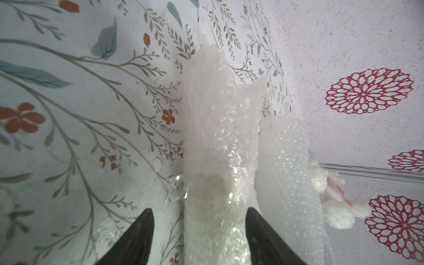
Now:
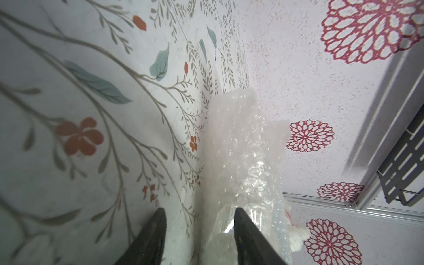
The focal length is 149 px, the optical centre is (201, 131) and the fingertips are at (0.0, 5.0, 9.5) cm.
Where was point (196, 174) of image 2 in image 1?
[176, 146]
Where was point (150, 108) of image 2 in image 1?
[97, 88]
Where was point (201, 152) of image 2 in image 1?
[181, 125]
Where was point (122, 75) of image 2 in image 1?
[56, 61]
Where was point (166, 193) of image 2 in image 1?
[132, 163]
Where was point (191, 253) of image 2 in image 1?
[176, 216]
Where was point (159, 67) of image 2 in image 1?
[105, 45]
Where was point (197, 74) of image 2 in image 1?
[166, 43]
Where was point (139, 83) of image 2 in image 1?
[79, 66]
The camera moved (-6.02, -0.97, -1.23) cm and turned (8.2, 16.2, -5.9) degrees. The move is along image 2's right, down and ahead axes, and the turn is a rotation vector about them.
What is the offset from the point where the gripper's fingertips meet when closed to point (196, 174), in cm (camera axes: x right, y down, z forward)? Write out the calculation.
Match in image 1: (176, 146)
Lens distortion: small
Corrected for the turn = (176, 146) rotated by (-8.2, -16.2, 5.9) degrees = (125, 165)
Parallax in x = 125 - 196 = -71 px
Pixels from centre = 125 - 201 = -76 px
Depth = (focal length · move right - pixels from centre · move ahead) / parallax = (149 · (-6.02) - (-76) · (-1.23)) / (-71) = (-896.98 - 93.48) / (-71) = -990.46 / (-71) = 14.0 cm
Right of the camera ≈ -0.5 cm
Down from the camera ≈ 3.8 cm
Offset = (right, down, depth) - fingertips = (-0.5, 3.8, 14.0) - (0.0, 5.0, 9.5) = (-0.5, -1.2, 4.5) cm
Between the fingers? no
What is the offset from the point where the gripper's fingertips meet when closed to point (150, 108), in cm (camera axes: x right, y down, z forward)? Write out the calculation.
Match in image 1: (97, 88)
Lens distortion: small
Corrected for the turn = (97, 88) rotated by (-8.2, -16.2, 5.9) degrees = (29, 86)
Parallax in x = 29 - 150 = -121 px
Pixels from centre = 29 - 201 = -172 px
Depth = (focal length · move right - pixels from centre · move ahead) / parallax = (149 · (-6.02) - (-172) · (-1.23)) / (-121) = (-896.98 - 211.56) / (-121) = -1108.54 / (-121) = 9.2 cm
Right of the camera = (x - centre x) · depth / focal length = (150 - 201) · 9.2 / 149 = -3.1 cm
Down from the camera = (y - centre y) · depth / focal length = (108 - 131) · 9.2 / 149 = -1.4 cm
Offset = (right, down, depth) - fingertips = (-3.1, -1.4, 9.2) - (0.0, 5.0, 9.5) = (-3.1, -6.4, -0.3) cm
Between the fingers? no
